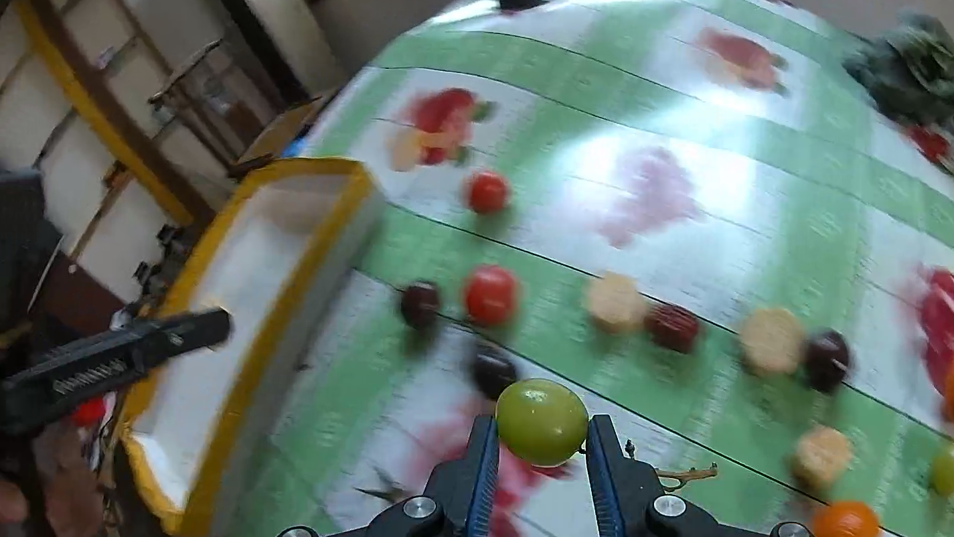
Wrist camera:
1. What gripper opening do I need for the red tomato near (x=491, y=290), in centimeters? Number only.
2.7
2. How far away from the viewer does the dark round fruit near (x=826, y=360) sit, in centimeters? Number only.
14.9
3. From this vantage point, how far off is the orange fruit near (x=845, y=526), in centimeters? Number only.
11.0
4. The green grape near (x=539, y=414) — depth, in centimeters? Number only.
11.5
